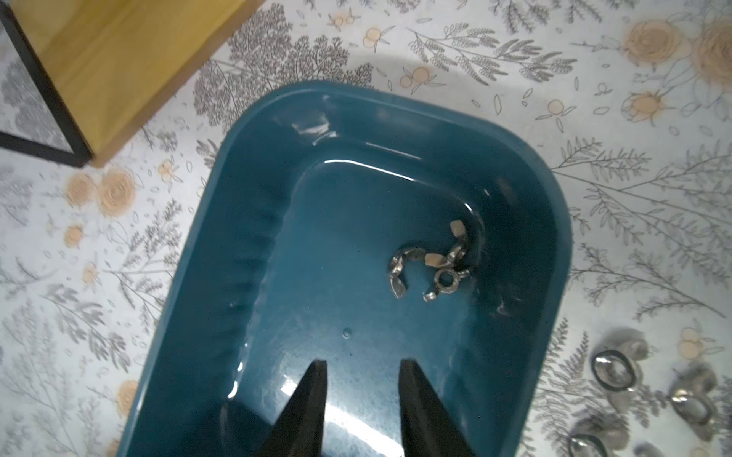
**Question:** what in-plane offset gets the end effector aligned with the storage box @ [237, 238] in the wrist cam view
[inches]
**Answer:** Left by 3.0 inches, up by 0.6 inches.

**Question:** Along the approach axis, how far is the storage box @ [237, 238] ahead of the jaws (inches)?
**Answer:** 2.8 inches.

